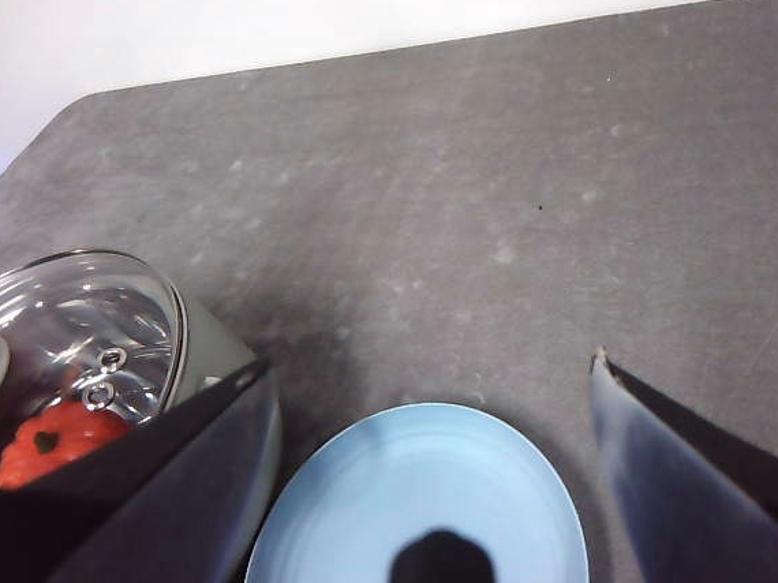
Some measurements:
In the direction the gripper is pointing, how far off is the blue plate at <416, 470> (cm)?
approximately 20.6cm
sideways and vertical correction to aim the gripper at the blue plate at <416, 470> (cm)?
left 1.0cm, down 20.3cm
